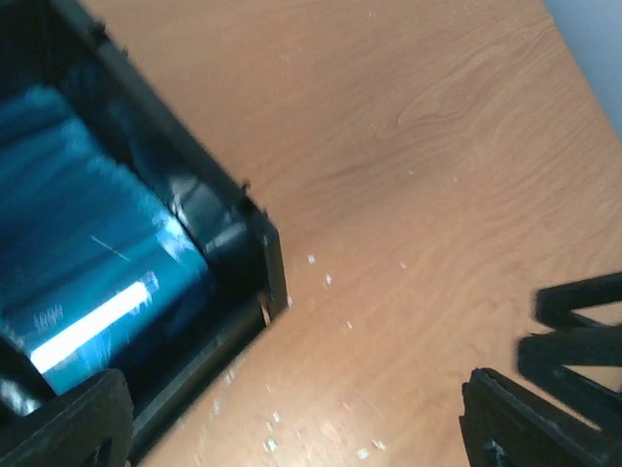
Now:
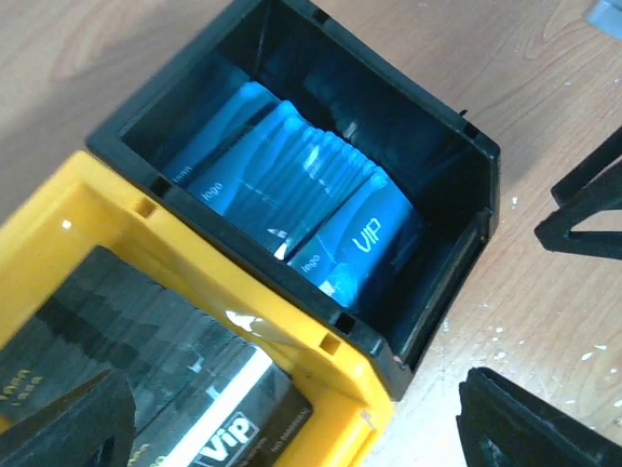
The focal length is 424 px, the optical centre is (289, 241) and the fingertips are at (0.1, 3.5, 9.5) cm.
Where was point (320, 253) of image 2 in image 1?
[65, 306]
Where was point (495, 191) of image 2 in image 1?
[276, 274]
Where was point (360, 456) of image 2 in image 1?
out of view
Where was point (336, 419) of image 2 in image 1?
out of view
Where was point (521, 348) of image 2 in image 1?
[296, 441]
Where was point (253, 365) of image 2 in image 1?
out of view
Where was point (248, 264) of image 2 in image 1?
out of view
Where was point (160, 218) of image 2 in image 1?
out of view
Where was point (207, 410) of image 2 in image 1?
out of view
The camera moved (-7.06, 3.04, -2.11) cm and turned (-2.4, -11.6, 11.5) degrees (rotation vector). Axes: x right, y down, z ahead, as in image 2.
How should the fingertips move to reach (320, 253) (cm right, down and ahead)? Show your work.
In image 1: (65, 306)
Lens distortion: small
Without the rotation = (65, 306) rotated by (2.4, 11.6, -11.5) degrees = (180, 315)
Parallax in x = 180 - 320 = -140 px
Pixels from centre = 180 - 289 = -109 px
Depth = (focal length * move right - pixels from centre * move ahead) / parallax = (424 * (-7.06) - (-109) * (-2.11)) / (-140) = (-2993.44 - 229.99) / (-140) = -3223.43 / (-140) = 23.0 cm
Right of the camera = (x - centre x) * depth / focal length = (320 - 289) * 23.0 / 424 = 1.7 cm
Down from the camera = (y - centre y) * depth / focal length = (253 - 241) * 23.0 / 424 = 0.7 cm
From the fingertips = (right, down, depth) - fingertips = (1.7, 0.7, 23.0) - (0.1, 3.5, 9.5) = (1.6, -2.8, 13.5) cm
If I closed now, would that point be between the fingertips? no
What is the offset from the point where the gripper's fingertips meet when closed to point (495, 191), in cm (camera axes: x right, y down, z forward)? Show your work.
In image 1: (276, 274)
Lens distortion: small
Without the rotation = (276, 274) rotated by (2.4, 11.6, -11.5) degrees = (367, 250)
Parallax in x = 367 - 495 = -128 px
Pixels from centre = 367 - 289 = 78 px
Depth = (focal length * move right - pixels from centre * move ahead) / parallax = (424 * (-7.06) - 78 * (-2.11)) / (-128) = (-2993.44 - (-164.58)) / (-128) = -2828.86 / (-128) = 22.1 cm
Right of the camera = (x - centre x) * depth / focal length = (495 - 289) * 22.1 / 424 = 10.7 cm
Down from the camera = (y - centre y) * depth / focal length = (191 - 241) * 22.1 / 424 = -2.6 cm
From the fingertips = (right, down, depth) - fingertips = (10.7, -2.6, 22.1) - (0.1, 3.5, 9.5) = (10.6, -6.1, 12.6) cm
If I closed now, would that point be between the fingertips? no
